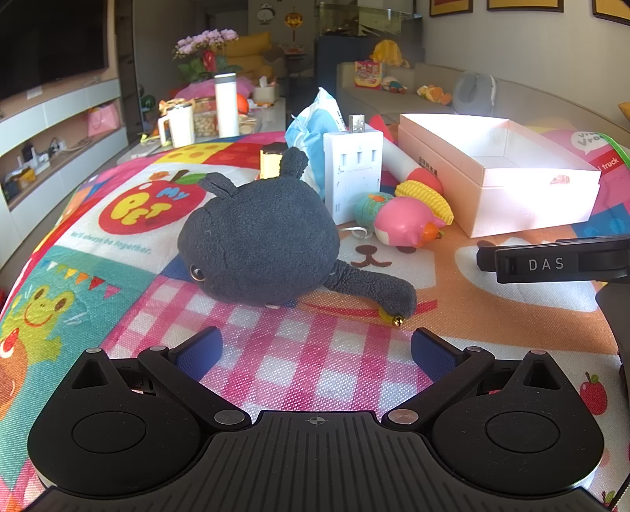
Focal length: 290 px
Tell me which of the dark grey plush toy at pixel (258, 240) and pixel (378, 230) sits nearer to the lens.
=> the dark grey plush toy at pixel (258, 240)
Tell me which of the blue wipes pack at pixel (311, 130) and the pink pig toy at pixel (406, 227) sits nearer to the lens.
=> the pink pig toy
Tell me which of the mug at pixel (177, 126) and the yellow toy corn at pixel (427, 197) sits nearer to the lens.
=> the yellow toy corn
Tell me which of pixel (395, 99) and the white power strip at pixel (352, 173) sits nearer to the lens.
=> the white power strip at pixel (352, 173)
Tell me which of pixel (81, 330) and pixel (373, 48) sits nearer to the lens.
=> pixel (81, 330)
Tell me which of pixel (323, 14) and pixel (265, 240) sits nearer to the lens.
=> pixel (265, 240)
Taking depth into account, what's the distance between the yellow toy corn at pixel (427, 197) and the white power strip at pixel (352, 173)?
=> 2.7 in
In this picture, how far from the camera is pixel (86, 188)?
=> 18.1 in
